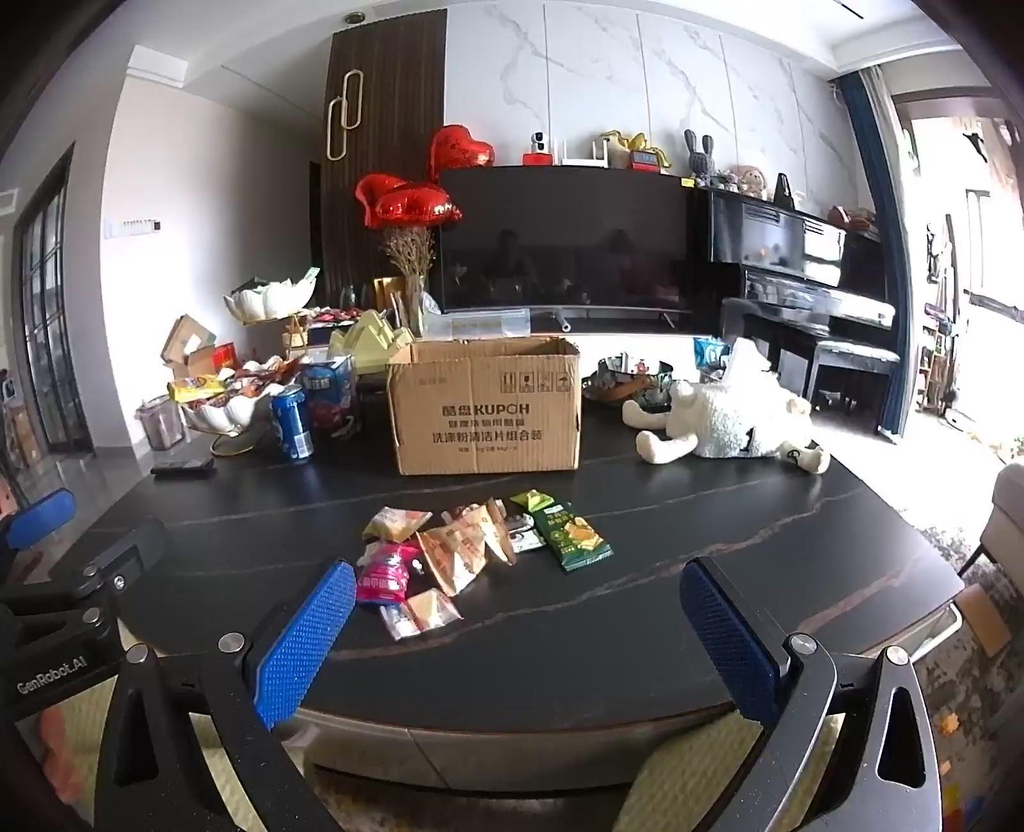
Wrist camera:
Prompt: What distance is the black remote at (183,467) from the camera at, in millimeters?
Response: 494 mm

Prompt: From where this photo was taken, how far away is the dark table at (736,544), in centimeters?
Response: 35.7 cm

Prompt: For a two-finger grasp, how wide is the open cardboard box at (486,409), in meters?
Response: 0.229 m

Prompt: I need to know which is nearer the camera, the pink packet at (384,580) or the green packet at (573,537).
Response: The pink packet

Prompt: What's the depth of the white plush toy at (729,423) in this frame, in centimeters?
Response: 49.5 cm

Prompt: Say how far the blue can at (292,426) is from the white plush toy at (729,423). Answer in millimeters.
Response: 626 mm

